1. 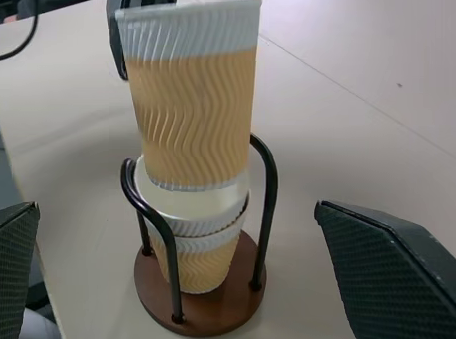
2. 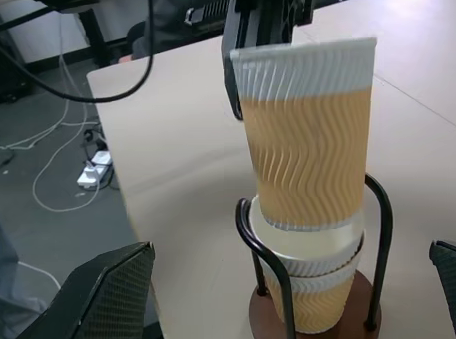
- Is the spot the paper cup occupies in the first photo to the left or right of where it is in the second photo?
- left
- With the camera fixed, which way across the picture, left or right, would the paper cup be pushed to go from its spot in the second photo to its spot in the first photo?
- left
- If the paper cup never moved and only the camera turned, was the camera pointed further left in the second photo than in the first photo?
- yes
